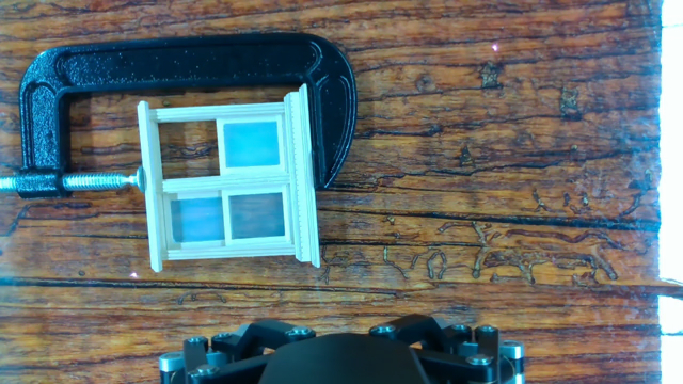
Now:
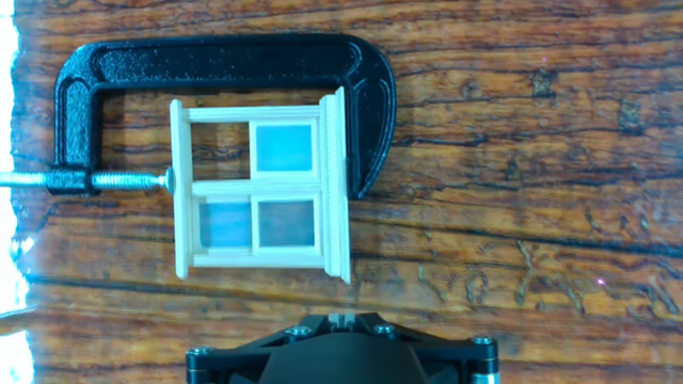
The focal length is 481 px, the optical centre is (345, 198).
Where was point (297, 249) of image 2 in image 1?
[268, 239]
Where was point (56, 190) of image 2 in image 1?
[26, 194]
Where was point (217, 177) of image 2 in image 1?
[186, 175]
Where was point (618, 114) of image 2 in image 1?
[559, 102]
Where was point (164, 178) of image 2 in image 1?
[135, 177]
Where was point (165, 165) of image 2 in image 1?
[136, 165]
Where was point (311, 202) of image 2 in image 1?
[279, 194]
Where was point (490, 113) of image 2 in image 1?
[443, 105]
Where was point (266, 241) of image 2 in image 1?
[238, 233]
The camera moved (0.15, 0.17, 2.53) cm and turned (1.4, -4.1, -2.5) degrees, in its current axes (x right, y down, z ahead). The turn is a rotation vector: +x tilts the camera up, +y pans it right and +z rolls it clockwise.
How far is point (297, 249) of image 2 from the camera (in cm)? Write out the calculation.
Same point in image 1: (268, 239)
Lens distortion: small
Corrected for the turn = (268, 239) rotated by (-1.4, 4.1, 2.5) degrees = (301, 248)
Disparity in x = 301 - 297 = 4 px, too small to triangulate
Depth ≈ 42.0 cm
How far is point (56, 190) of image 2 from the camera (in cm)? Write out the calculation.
Same point in image 1: (26, 194)
Lens distortion: small
Corrected for the turn = (26, 194) rotated by (-1.4, 4.1, 2.5) degrees = (74, 193)
Disparity in x = 74 - 56 = 18 px
Pixels from centre = 74 - 345 = -271 px
Depth = (focal length × move right - pixels from centre × move ahead) / disparity = (481 × 0.15 - (-271) × 2.53) / 18 = (72.15 - (-685.63)) / 18 = 757.78 / 18 = 42.1 cm
